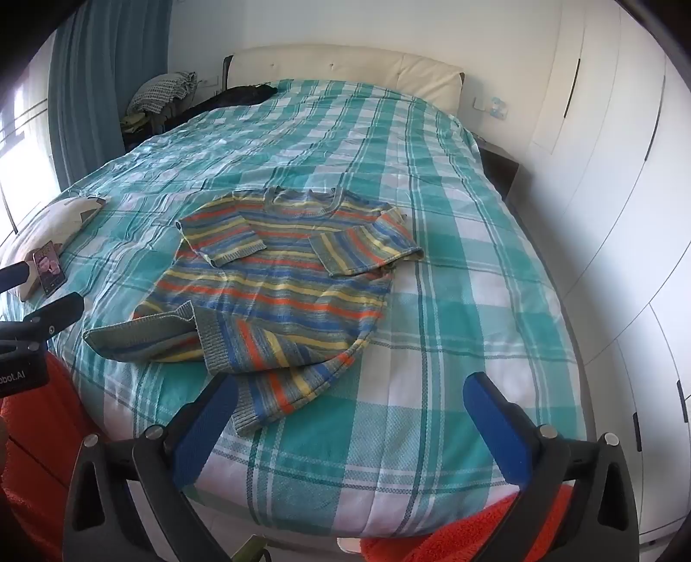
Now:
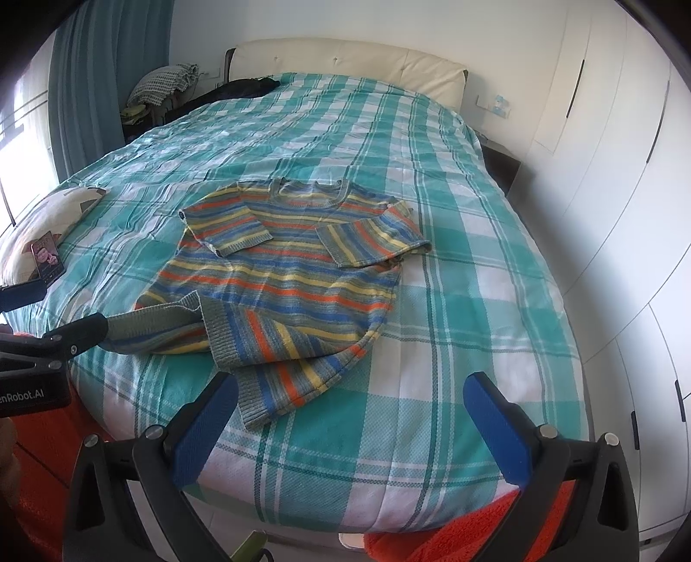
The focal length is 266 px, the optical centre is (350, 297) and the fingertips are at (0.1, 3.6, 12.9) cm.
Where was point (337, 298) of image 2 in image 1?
[328, 306]
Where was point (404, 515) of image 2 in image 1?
[393, 521]
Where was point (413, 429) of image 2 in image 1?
[402, 435]
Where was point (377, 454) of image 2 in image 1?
[365, 461]
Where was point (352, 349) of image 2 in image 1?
[341, 358]
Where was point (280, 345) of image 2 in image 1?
[269, 354]
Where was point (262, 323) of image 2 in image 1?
[253, 332]
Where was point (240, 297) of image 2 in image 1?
[233, 306]
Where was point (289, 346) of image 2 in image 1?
[278, 355]
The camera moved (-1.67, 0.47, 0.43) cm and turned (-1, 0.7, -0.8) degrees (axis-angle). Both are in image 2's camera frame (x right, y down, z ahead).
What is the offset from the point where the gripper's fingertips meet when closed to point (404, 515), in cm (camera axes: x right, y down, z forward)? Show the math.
In image 1: (393, 521)
Lens distortion: too large to triangulate
Depth ≈ 21.1 cm
Right of the camera ≈ 5.8 cm
Down from the camera ≈ 23.6 cm
Offset = (right, down, depth) − fingertips = (5.8, 23.6, 21.1) − (0.1, 3.6, 12.9) = (5.7, 20.0, 8.2) cm
Is that point where the fingertips would close? no
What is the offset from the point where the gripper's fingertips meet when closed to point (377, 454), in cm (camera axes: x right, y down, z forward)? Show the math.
In image 1: (365, 461)
Lens distortion: too large to triangulate
Depth ≈ 23.9 cm
Right of the camera ≈ 2.8 cm
Down from the camera ≈ 16.2 cm
Offset = (right, down, depth) − fingertips = (2.8, 16.2, 23.9) − (0.1, 3.6, 12.9) = (2.7, 12.6, 11.0) cm
Is that point where the fingertips would close? no
